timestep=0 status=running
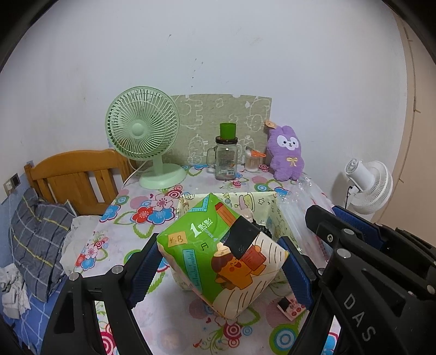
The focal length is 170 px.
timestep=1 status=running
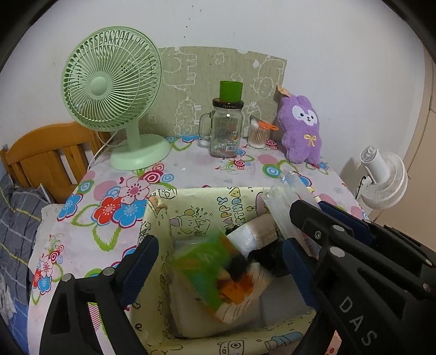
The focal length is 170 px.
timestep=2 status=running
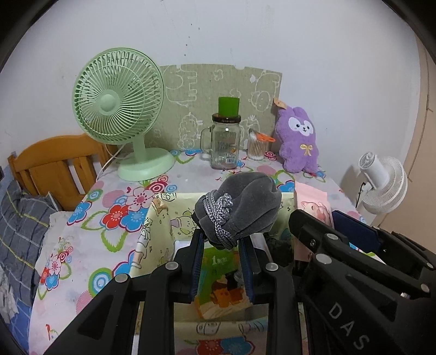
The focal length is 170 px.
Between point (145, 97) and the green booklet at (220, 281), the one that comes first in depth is the green booklet at (220, 281).
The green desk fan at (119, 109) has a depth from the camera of 24.8cm.
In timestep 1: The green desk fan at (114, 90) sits 20.1cm from the camera.
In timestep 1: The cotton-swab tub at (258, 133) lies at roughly 44.0cm from the camera.
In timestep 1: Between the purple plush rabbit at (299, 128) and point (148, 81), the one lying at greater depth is the purple plush rabbit at (299, 128).
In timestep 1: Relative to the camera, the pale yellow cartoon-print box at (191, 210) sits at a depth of 18.0cm.
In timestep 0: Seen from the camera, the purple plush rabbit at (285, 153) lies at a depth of 54.9cm.
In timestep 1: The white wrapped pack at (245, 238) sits 17.2cm from the camera.
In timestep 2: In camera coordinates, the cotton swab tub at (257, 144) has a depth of 46.9cm.
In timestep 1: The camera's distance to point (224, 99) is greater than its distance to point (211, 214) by 14.0cm.
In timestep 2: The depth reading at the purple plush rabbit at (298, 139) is 42.5cm.
